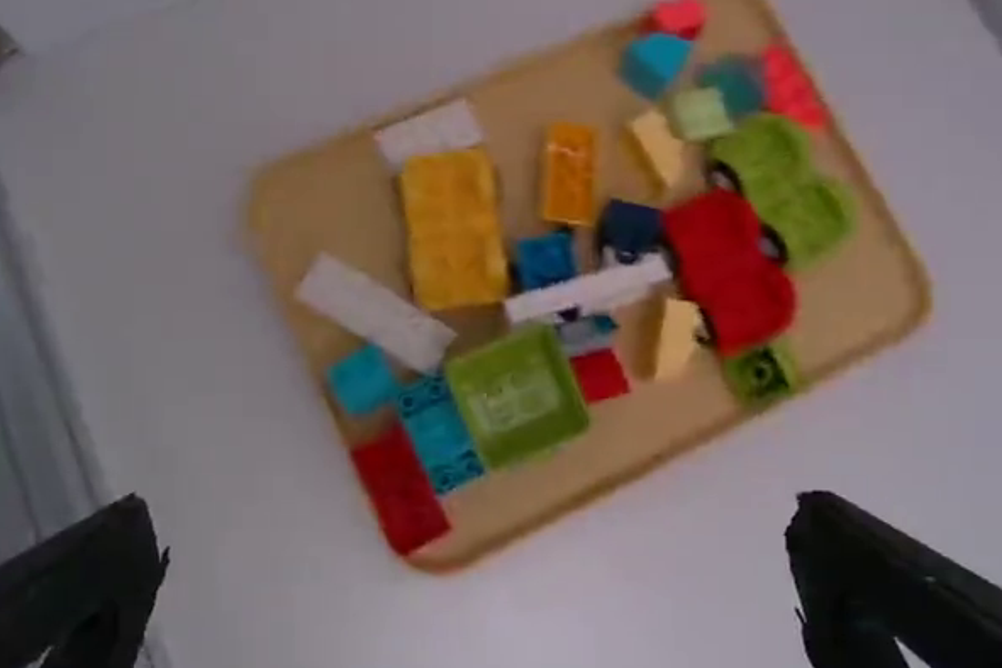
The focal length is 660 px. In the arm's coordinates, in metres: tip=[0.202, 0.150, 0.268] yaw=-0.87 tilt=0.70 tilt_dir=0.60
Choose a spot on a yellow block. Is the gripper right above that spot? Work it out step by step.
Yellow block: at (455, 233)
Spot straight below the gripper: (432, 475)
Gap right in the picture ≈ 0.011 m
Gap up in the picture ≈ 0.139 m
Picture right, in the arm's axes = (cos(yaw), sin(yaw)) = (cos(-0.87), sin(-0.87)) = (0.645, -0.764)
Picture up, in the arm's axes = (-sin(yaw), cos(yaw)) = (0.764, 0.645)
Move = gap right · picture right + gap up · picture up = 0.011 · (0.645, -0.764) + 0.139 · (0.764, 0.645) = (0.113, 0.081) m
Goal = tip + move = (0.202, 0.150) + (0.113, 0.081) = (0.315, 0.231) m
Length of the move = √(0.113² + 0.081²) = 0.139 m
Lined up (within 0.02 m)? 0.139 ≥ 0.02, so no
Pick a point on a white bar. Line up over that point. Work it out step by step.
White bar: at (590, 290)
Spot straight below the gripper: (432, 475)
Gap right in the picture ≈ 0.087 m
Gap up in the picture ≈ 0.102 m
Picture right, in the arm's axes = (cos(yaw), sin(yaw)) = (cos(-0.87), sin(-0.87)) = (0.645, -0.764)
Picture up, in the arm's axes = (-sin(yaw), cos(yaw)) = (0.764, 0.645)
Move = gap right · picture right + gap up · picture up = 0.087 · (0.645, -0.764) + 0.102 · (0.764, 0.645) = (0.134, -0.001) m
Goal = tip + move = (0.202, 0.150) + (0.134, -0.001) = (0.336, 0.149) m
Length of the move = √(0.134² + (-0.001)²) = 0.134 m
Already lined up (within 0.02 m)? 0.134 ≥ 0.02, so no
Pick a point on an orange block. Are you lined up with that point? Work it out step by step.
Orange block: at (570, 178)
Spot straight below the gripper: (432, 475)
Gap right in the picture ≈ 0.082 m
Gap up in the picture ≈ 0.177 m
Picture right, in the arm's axes = (cos(yaw), sin(yaw)) = (cos(-0.87), sin(-0.87)) = (0.645, -0.764)
Picture up, in the arm's axes = (-sin(yaw), cos(yaw)) = (0.764, 0.645)
Move = gap right · picture right + gap up · picture up = 0.082 · (0.645, -0.764) + 0.177 · (0.764, 0.645) = (0.188, 0.052) m
Goal = tip + move = (0.202, 0.150) + (0.188, 0.052) = (0.390, 0.202) m
Length of the move = √(0.188² + 0.052²) = 0.195 m
Lined up (within 0.02 m)? 0.195 ≥ 0.02, so no
